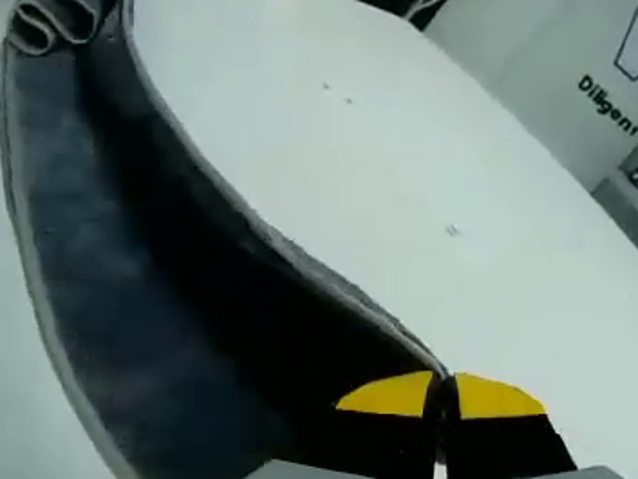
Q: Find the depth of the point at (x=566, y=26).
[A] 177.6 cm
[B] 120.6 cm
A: [A] 177.6 cm
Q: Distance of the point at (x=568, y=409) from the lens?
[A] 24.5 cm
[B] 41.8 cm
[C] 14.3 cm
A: [A] 24.5 cm
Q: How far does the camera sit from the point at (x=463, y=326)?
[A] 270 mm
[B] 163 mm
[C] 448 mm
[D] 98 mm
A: [A] 270 mm
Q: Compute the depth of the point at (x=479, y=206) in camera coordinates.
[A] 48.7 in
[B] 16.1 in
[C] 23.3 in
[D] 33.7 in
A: [B] 16.1 in
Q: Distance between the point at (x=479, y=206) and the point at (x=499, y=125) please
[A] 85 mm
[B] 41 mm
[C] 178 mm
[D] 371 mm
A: [D] 371 mm
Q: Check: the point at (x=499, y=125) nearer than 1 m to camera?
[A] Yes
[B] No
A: [A] Yes
